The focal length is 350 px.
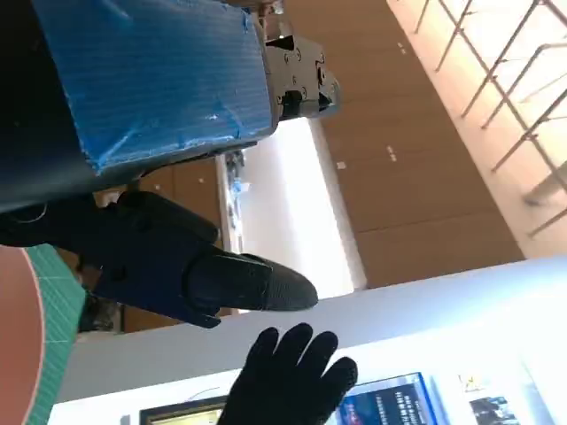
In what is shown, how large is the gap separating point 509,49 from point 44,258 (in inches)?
134.58

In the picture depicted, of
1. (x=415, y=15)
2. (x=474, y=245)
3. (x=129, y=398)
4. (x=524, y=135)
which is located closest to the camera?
(x=129, y=398)

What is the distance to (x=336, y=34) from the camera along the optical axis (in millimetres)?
2596

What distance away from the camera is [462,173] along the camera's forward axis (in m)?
1.978

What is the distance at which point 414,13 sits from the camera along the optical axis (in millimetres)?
3212

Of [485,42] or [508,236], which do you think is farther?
[485,42]

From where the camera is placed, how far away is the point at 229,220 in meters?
1.989

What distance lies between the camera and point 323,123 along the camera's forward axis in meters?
2.187

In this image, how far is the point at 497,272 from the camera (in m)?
1.010

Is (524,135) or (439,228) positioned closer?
(439,228)

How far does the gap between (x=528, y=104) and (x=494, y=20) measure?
918 millimetres

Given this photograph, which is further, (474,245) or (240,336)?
(474,245)

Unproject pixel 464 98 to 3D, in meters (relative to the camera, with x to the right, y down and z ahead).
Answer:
(1.423, -0.906, 2.690)

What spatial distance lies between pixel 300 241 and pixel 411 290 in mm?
1276

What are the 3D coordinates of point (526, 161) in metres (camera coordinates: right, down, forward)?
(1.718, -0.374, 2.419)

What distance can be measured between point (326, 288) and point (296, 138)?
1170mm

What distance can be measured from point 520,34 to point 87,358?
3534 millimetres

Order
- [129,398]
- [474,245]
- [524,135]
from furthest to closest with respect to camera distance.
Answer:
[524,135]
[474,245]
[129,398]

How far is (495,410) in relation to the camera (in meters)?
0.975

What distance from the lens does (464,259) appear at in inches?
67.78

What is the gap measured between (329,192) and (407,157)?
1.645ft

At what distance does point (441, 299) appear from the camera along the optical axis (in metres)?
0.969

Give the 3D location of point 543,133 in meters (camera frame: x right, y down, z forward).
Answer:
(1.823, -0.569, 2.400)
